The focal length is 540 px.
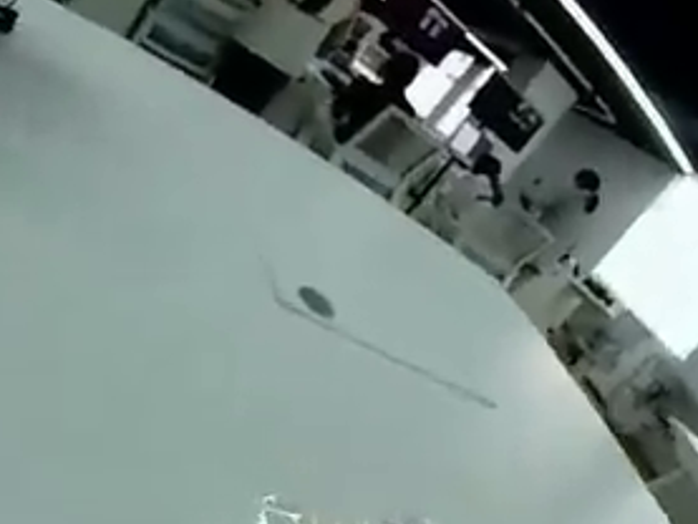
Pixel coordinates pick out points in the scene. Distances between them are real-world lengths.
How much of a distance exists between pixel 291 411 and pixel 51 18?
0.739 metres

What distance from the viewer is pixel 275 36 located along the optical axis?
2.522 metres

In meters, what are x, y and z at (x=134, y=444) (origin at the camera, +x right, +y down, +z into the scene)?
(-0.102, 0.084, 0.227)

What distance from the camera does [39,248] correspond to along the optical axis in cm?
28.8

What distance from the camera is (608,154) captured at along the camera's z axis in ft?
20.040

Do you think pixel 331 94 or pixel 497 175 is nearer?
pixel 331 94

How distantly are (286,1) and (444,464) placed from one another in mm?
2545

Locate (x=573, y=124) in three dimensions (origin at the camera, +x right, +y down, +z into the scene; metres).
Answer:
(3.043, -1.933, 6.710)

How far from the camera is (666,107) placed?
15.367 ft

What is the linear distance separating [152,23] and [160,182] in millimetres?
2614

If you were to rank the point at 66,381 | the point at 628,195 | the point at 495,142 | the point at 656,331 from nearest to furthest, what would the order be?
the point at 66,381
the point at 495,142
the point at 656,331
the point at 628,195

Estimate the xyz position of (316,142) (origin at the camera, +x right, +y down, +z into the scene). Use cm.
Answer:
(-18.1, -66.6, 291.9)

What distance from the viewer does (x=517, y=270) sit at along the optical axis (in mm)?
3356

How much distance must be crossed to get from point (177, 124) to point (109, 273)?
0.380 meters

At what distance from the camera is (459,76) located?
6.357 meters

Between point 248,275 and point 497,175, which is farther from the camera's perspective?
point 497,175

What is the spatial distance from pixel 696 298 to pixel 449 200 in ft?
10.201

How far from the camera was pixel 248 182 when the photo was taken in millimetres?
636

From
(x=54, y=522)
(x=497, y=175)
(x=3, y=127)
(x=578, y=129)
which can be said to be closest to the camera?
(x=54, y=522)

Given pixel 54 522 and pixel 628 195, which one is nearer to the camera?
pixel 54 522

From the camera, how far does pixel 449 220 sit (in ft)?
10.997

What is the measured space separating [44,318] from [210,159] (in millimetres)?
400

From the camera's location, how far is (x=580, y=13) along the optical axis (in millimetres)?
3999
